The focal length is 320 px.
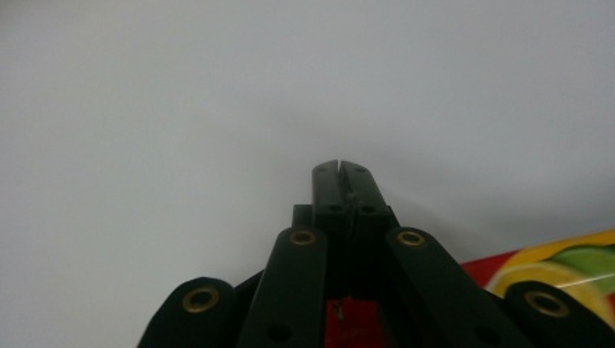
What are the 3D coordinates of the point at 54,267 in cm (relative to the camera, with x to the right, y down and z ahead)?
(-13.3, 5.0, 16.5)

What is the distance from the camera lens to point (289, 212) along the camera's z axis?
0.541 ft

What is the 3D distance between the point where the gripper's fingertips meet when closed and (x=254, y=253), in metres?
0.067

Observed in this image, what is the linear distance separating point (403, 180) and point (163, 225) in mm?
131

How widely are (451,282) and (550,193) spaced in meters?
0.134

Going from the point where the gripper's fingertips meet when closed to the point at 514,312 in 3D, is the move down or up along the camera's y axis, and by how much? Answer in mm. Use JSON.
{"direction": "down", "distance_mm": 19}

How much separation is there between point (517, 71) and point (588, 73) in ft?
0.126

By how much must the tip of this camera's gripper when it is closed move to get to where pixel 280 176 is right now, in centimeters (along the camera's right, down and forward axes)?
(-2.3, -0.5, 6.2)

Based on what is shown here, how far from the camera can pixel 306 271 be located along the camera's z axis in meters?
0.064

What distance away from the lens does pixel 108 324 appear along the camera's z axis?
151mm

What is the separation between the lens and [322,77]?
0.202m

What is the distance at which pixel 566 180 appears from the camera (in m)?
0.158

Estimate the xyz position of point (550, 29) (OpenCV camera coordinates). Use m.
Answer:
(0.156, -0.092, 0.200)

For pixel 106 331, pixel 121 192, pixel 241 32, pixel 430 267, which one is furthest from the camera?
pixel 241 32

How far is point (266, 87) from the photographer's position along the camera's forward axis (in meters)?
0.202

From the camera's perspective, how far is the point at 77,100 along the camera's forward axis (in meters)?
0.214

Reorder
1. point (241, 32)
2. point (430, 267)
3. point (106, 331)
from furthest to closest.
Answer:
point (241, 32)
point (106, 331)
point (430, 267)

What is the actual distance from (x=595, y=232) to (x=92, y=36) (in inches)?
13.39

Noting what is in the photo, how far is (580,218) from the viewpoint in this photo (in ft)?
0.493

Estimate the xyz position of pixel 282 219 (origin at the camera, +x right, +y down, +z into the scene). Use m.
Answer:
(-0.013, 0.024, 0.164)

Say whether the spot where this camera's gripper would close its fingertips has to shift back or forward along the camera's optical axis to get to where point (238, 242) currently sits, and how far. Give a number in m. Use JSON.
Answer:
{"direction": "forward", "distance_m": 0.049}

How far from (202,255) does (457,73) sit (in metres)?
0.182

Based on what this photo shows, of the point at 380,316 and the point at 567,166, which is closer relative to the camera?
the point at 380,316

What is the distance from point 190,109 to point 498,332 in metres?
0.196

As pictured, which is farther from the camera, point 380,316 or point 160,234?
point 160,234

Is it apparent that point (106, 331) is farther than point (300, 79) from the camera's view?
No

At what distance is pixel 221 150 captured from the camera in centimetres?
18.6
